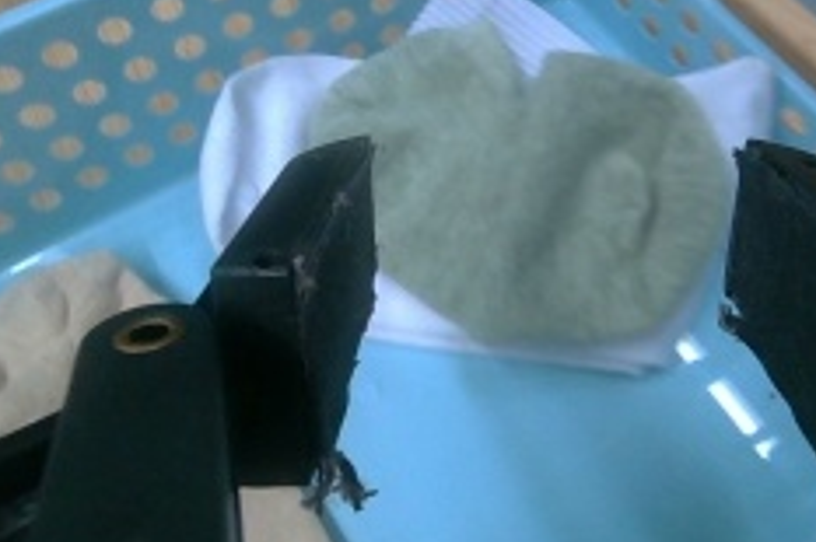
Which half of the photo should I crop off to keep the part of the grey-green knitted cloth located at (555,204), right or left? Answer: left
Which way, right or left, should the robot turn its wrist to bring the grey-green knitted cloth located at (555,204) to the middle of the picture? Answer: right
